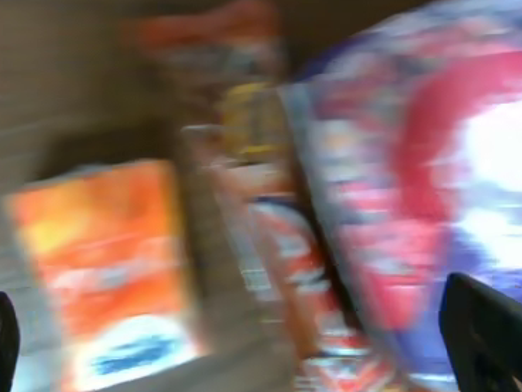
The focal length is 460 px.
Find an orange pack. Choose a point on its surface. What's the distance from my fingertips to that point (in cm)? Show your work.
Where the fingertips would meet: pixel (214, 325), depth: about 9.5 cm
Orange pack: pixel (98, 223), depth: about 14.2 cm
Ahead = object depth - fingertip depth = 14.2 - 9.5 = 4.7 cm
Right of the fingertips: about -3.6 cm
Down from the fingertips: about -1.4 cm
Distance = sqrt(ahead^2 + right^2 + down^2) = sqrt(4.7^2 + (-3.6)^2 + (-1.4)^2) = 6.1 cm
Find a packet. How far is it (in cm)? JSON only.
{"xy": [485, 176], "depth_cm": 14.3}
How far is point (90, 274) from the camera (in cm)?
14.3
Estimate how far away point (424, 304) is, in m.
0.15
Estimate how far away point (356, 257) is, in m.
0.15
